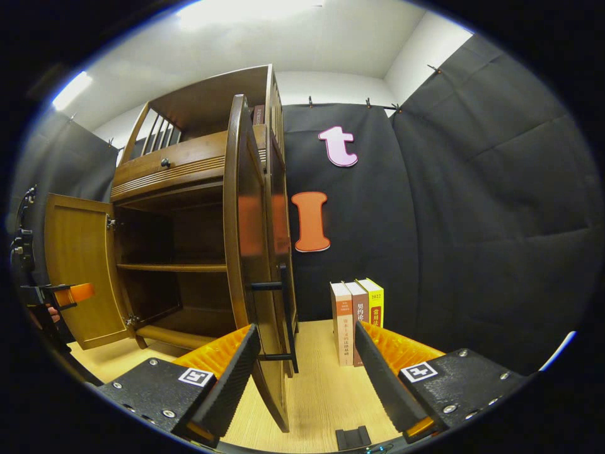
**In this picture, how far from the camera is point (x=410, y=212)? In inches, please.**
38.5 in

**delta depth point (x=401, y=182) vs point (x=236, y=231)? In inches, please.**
34.1 in

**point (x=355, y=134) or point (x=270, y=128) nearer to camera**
point (x=270, y=128)

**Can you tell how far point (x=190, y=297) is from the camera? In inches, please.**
32.7 in

